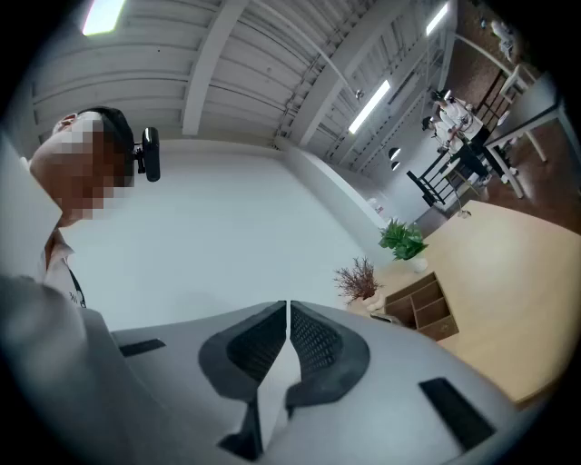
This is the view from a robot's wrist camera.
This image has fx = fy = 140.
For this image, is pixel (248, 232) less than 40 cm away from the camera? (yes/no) No
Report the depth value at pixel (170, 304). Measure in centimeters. 40.7
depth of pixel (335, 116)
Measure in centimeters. 219.8
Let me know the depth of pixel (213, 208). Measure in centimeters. 81.6
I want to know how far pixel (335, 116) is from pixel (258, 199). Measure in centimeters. 263.8
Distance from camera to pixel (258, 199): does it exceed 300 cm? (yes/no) No
